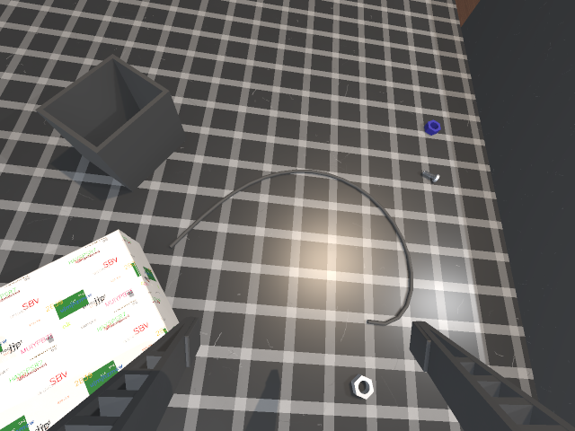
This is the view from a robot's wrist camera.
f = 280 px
Between the bolt @ (431, 175) and the nut @ (367, 389), the more distant from the lens is the bolt.
Measured from the camera, the closer of the bin @ (108, 110) and the box @ (75, 329) is the box.
The distance between the lens and point (496, 41) is seventy-four centimetres.
